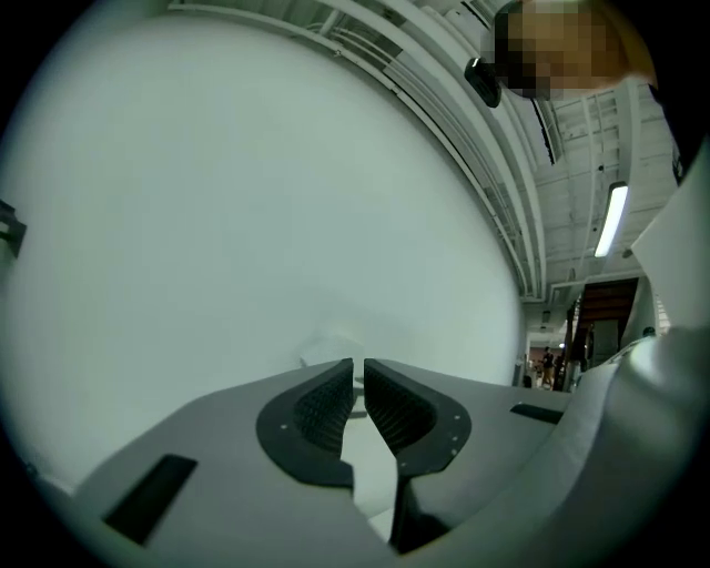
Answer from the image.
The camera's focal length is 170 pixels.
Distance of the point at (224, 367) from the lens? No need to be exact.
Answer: about 27 centimeters
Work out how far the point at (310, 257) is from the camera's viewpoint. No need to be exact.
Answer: about 39 centimeters
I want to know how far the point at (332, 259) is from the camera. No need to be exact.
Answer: about 42 centimeters
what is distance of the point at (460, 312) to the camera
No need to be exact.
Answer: about 81 centimeters
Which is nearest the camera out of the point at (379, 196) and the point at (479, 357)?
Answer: the point at (379, 196)
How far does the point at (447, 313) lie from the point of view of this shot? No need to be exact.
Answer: about 72 centimeters
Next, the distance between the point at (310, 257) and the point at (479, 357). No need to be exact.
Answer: about 132 centimeters
